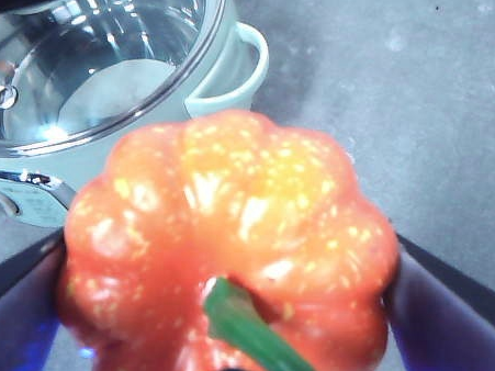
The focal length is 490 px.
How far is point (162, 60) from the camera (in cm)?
46.4
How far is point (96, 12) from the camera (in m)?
0.461
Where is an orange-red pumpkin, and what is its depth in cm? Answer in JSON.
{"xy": [233, 247], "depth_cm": 9.4}
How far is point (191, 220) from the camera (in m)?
0.095
